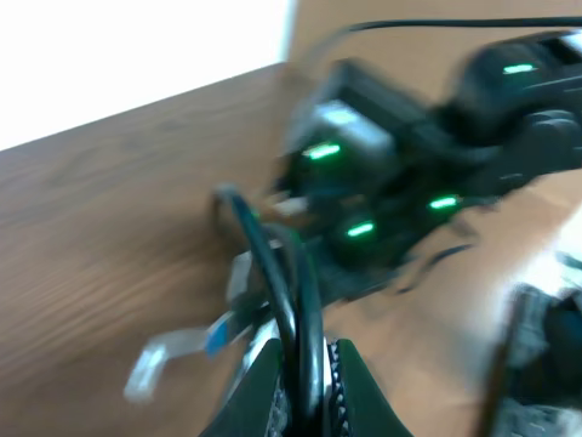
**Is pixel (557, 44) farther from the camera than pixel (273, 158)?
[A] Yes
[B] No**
B

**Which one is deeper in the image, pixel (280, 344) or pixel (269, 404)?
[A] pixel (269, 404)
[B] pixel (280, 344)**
B

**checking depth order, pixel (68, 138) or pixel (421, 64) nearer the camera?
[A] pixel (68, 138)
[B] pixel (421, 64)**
A

